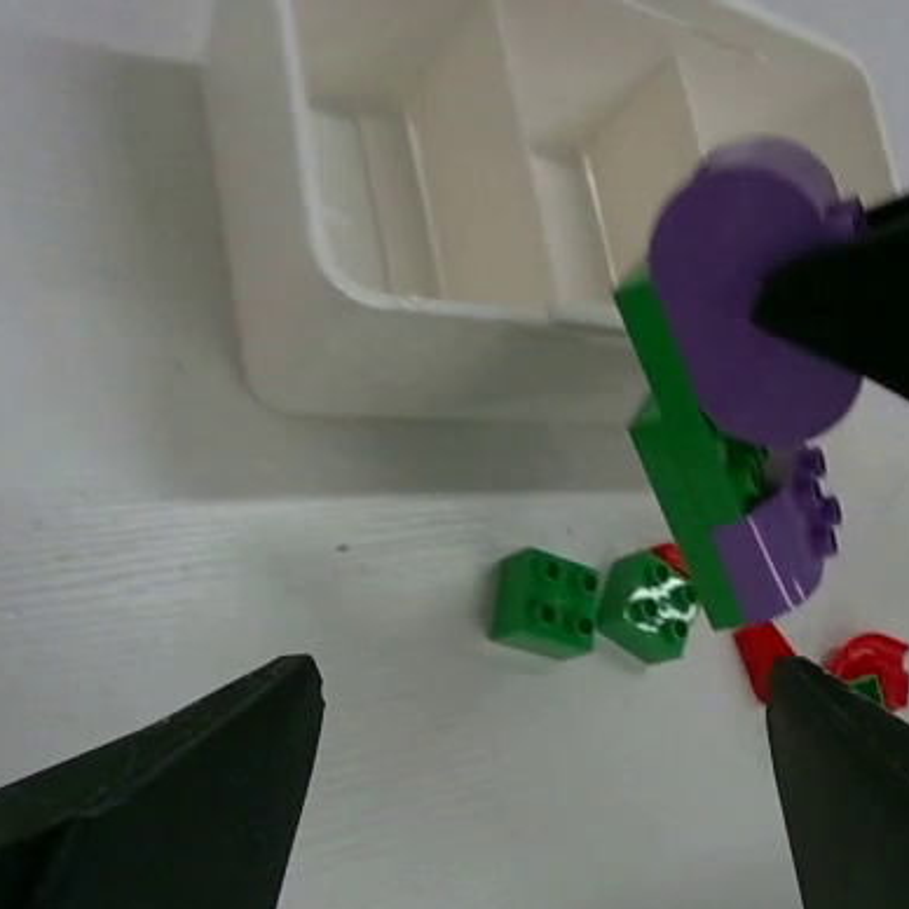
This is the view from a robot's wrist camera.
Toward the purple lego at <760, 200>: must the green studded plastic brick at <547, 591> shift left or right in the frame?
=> right
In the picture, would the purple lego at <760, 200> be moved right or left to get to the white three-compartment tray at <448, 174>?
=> left
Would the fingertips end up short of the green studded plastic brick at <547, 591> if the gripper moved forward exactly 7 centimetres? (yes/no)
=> yes
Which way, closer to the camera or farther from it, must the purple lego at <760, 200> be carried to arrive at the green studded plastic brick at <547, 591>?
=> farther
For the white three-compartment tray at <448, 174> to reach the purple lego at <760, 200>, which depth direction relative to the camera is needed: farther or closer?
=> closer
